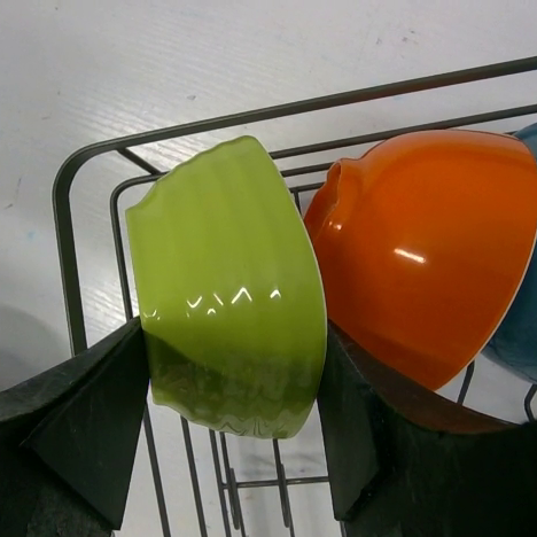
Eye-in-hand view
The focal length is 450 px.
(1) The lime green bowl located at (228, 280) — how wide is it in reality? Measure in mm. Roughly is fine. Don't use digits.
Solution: fifty-three millimetres
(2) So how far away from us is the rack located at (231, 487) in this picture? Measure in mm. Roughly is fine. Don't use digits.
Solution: two hundred ninety-eight millimetres
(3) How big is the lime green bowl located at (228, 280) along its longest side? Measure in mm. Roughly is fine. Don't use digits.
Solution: ninety-three millimetres
